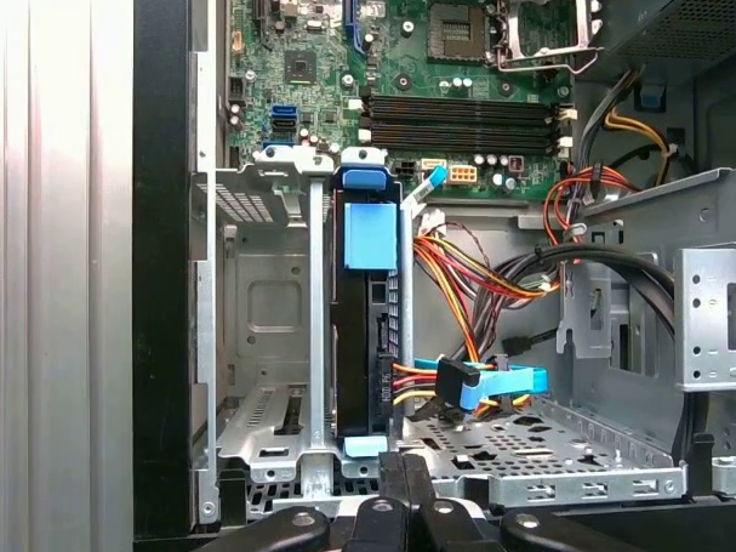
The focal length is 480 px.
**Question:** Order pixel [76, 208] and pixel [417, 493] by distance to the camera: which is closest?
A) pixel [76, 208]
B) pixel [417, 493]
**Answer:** B

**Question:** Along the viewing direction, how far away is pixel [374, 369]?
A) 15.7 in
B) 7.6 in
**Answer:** B

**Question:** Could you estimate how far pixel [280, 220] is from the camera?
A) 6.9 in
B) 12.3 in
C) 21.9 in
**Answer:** B

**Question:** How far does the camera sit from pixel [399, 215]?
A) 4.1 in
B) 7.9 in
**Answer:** B

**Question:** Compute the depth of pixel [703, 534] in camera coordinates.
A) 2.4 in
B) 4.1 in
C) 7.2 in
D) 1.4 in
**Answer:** C

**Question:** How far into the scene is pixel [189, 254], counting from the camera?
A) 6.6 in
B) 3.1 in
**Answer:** A

